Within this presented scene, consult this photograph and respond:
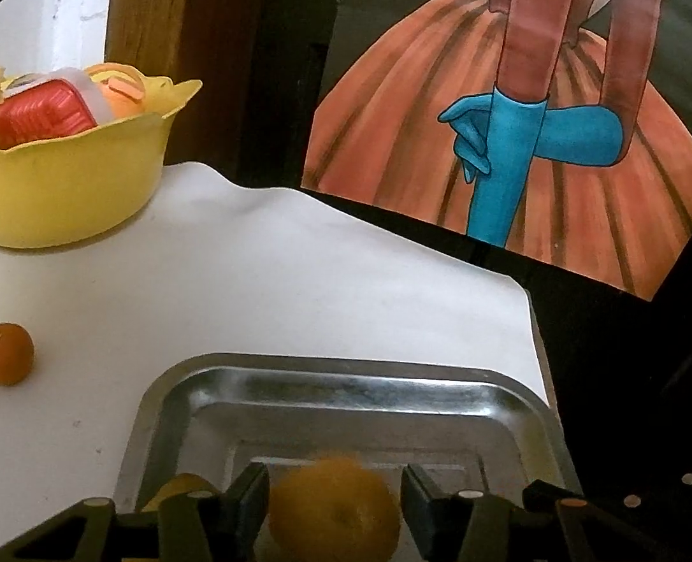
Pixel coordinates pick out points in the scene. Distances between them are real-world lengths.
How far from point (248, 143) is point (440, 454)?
538 mm

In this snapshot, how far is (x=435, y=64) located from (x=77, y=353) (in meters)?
0.52

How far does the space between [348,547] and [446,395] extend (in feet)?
0.41

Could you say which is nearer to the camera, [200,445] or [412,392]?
[200,445]

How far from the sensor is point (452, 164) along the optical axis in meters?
0.61

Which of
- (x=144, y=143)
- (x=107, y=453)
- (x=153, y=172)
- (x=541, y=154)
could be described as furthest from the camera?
(x=541, y=154)

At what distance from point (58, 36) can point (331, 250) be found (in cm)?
35.6

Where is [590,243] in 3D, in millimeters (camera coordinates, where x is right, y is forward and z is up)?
(362, 638, 68)

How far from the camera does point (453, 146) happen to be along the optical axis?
23.66 inches

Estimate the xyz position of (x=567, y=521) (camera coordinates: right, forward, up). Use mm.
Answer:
(46, 80, -47)

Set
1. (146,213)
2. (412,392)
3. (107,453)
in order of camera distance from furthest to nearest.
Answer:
(146,213) → (412,392) → (107,453)

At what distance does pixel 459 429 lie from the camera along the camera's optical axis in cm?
22.5

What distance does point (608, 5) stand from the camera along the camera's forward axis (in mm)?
458

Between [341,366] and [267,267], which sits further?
[267,267]

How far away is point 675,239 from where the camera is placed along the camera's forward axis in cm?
60.7

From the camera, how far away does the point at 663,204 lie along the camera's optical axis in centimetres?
58.3

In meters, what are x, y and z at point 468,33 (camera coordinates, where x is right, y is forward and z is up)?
(0.149, 0.517, 0.313)

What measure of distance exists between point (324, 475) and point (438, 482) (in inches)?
3.54

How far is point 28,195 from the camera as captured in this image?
0.771ft

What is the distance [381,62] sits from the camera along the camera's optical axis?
1.817 ft

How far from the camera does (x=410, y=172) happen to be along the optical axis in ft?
2.07

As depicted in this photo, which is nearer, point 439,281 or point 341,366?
point 341,366

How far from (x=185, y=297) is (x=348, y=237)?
0.499ft
